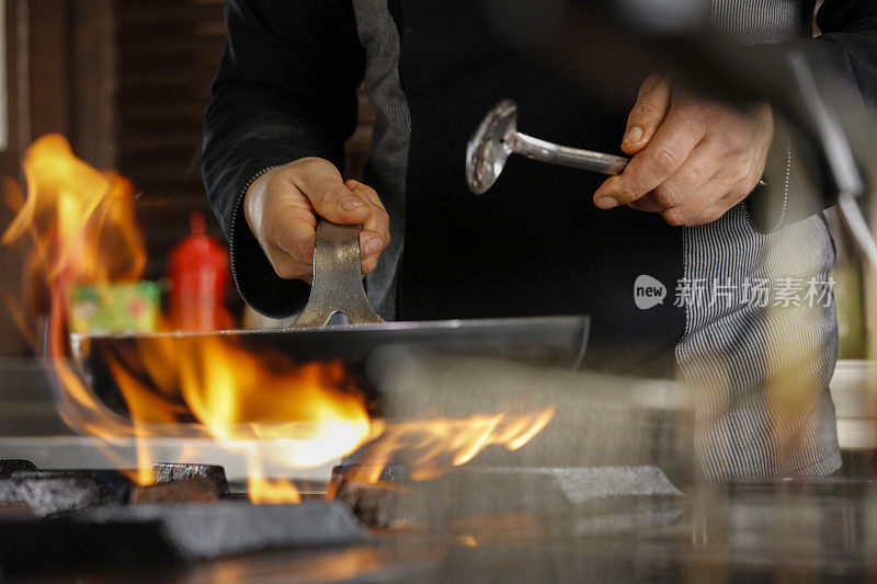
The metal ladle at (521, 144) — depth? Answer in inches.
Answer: ~28 inches
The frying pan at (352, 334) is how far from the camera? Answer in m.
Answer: ~0.70 metres
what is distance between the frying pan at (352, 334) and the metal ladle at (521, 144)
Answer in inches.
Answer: ~5 inches
